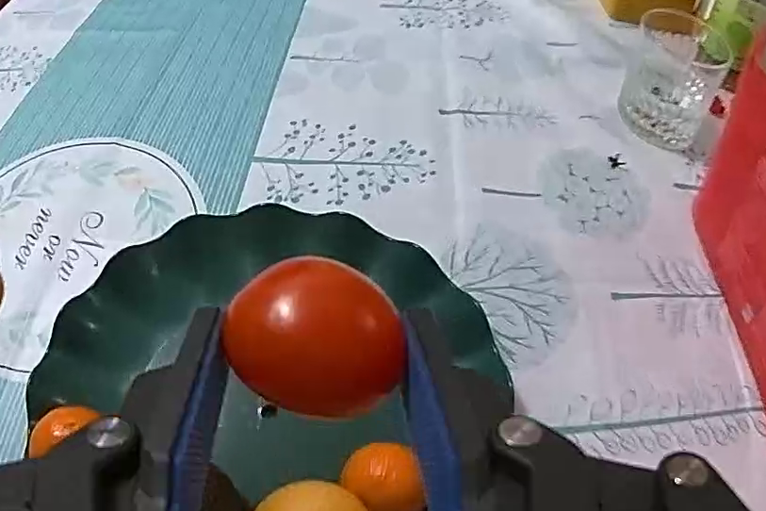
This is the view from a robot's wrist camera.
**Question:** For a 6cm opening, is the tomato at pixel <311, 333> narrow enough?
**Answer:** Yes

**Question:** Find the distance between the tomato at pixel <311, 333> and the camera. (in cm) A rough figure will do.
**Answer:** It's 10cm away.

